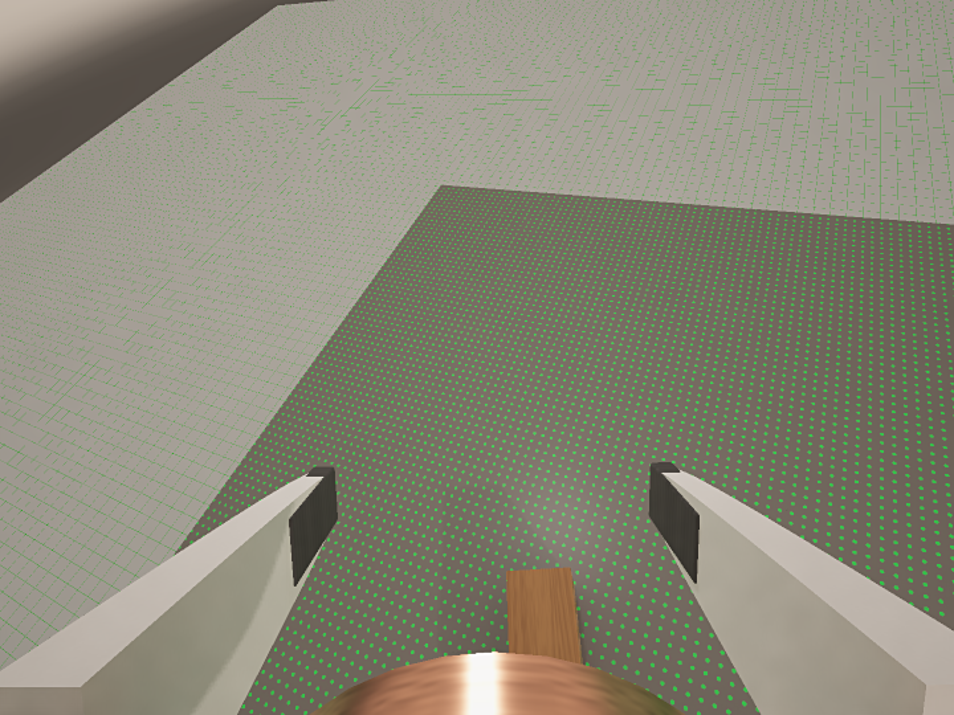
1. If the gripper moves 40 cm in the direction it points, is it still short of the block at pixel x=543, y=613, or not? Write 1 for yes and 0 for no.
0
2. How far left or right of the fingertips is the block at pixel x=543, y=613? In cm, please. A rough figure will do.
right by 4 cm
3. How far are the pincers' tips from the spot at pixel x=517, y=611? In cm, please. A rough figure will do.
26 cm
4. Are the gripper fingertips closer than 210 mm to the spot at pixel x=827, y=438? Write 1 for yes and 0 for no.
0
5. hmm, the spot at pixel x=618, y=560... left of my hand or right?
right
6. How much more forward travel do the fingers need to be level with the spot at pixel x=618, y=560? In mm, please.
252 mm
